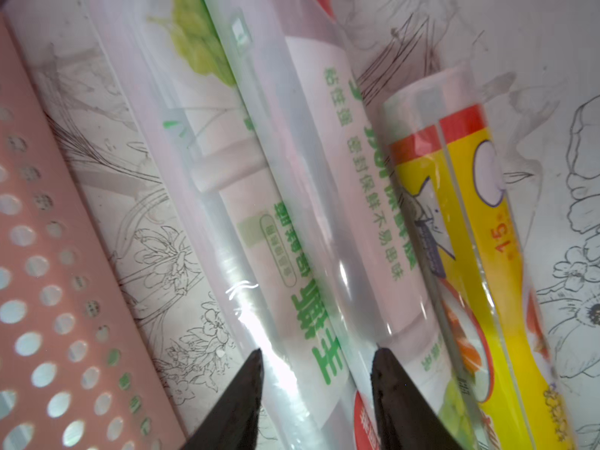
Which way is the yellow-labelled plastic-wrap roll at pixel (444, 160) from the fingertips, left or right, and how far in cm? Just the number. Use signs: + is left.
Answer: -5
How far should the hand move laterally to line up with the pink perforated basket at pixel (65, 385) in cm? Just the number. Use signs: + is left.
Answer: 12
how far up or down should you move the gripper, in its own frame, to line up on the yellow-labelled plastic-wrap roll in cm? Just the number. Count down as positive.
Answer: -6
Report the distance the pink perforated basket lies ahead of the fingertips along the gripper's heading. Measure in cm. Just the number.
Answer: 1
